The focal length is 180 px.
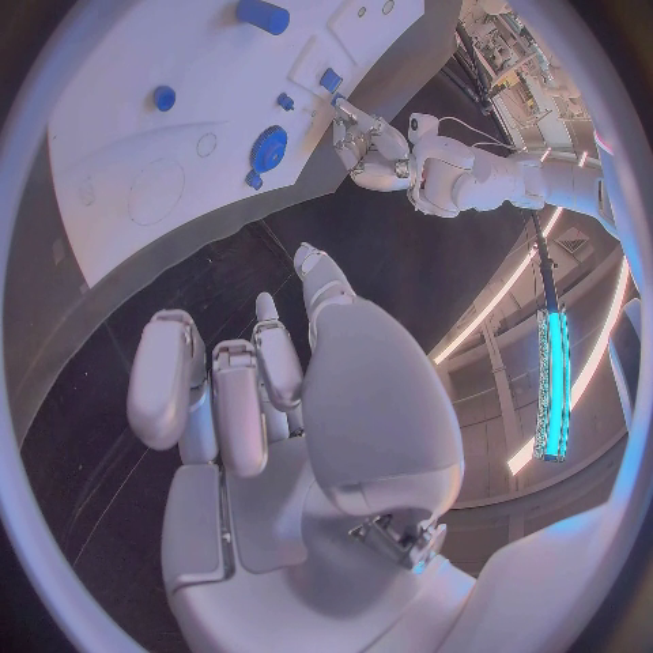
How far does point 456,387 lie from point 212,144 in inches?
122.54

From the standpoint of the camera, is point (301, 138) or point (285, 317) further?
point (285, 317)

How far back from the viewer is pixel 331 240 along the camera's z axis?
966 mm

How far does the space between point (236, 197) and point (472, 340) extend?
9.984 feet

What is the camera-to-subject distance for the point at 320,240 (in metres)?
0.968

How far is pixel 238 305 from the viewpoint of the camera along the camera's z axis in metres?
0.740

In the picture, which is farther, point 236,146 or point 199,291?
point 199,291

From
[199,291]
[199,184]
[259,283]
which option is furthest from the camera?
[259,283]

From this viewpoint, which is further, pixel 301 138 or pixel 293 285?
pixel 293 285

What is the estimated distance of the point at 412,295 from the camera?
3.411ft

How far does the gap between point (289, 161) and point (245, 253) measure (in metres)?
0.579

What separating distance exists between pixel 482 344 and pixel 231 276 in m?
3.076

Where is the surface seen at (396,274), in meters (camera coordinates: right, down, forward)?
(0.445, -0.242, 1.005)

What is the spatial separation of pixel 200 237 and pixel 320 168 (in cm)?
33.5

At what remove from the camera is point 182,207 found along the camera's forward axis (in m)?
0.160

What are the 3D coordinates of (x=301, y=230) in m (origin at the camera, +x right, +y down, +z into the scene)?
(-0.104, -0.417, 0.949)

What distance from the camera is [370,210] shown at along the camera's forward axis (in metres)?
0.887

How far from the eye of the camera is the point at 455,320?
1.050 m

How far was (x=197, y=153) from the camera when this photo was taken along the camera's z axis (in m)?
0.126

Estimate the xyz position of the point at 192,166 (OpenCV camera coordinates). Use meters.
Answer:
(-0.130, -0.130, 0.132)

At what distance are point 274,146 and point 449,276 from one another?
1173mm

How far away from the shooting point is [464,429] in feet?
6.647

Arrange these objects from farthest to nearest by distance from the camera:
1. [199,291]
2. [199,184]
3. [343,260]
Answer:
1. [343,260]
2. [199,291]
3. [199,184]
